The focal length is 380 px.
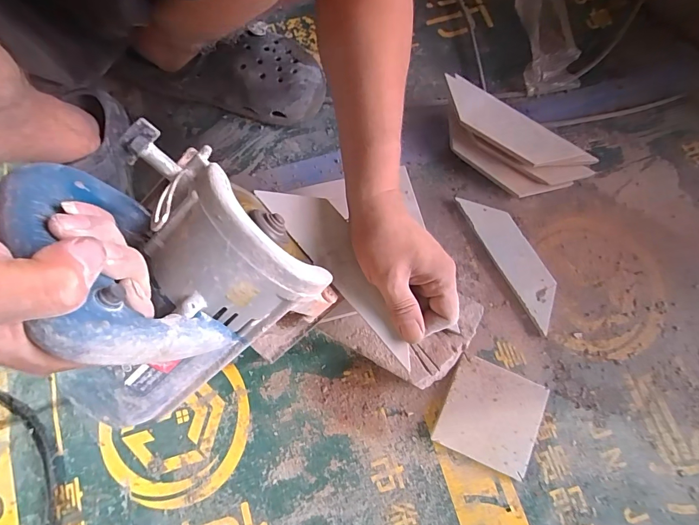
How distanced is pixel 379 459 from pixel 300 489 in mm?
87

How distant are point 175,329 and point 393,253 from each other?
0.156 m

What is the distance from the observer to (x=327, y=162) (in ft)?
1.591

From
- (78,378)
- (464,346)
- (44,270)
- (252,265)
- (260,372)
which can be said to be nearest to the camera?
(44,270)

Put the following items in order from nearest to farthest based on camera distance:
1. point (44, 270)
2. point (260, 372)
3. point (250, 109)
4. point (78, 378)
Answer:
point (44, 270)
point (78, 378)
point (260, 372)
point (250, 109)

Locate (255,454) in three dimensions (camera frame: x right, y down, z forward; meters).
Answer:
(-0.098, 0.202, 0.398)

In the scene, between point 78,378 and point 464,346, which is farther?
point 464,346

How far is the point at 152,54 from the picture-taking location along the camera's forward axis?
434 mm

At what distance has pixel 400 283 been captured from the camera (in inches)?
11.48

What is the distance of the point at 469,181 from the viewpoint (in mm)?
468

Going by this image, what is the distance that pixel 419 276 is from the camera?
0.302 metres

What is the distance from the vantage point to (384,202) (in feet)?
0.981

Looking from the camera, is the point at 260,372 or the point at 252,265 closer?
the point at 252,265

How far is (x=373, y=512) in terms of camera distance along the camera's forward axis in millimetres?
381

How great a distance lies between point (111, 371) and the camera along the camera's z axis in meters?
0.267

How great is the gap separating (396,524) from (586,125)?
52.5 centimetres

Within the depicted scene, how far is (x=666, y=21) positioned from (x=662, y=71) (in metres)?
0.067

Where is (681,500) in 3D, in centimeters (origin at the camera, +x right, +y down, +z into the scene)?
(34.2, 24.5, 37.7)

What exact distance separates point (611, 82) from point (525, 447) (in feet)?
1.499

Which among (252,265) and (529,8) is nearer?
(252,265)

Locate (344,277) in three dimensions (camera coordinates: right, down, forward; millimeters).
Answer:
(-4, 13, 327)

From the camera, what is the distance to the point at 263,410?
1.338 feet

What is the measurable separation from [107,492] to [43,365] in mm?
293
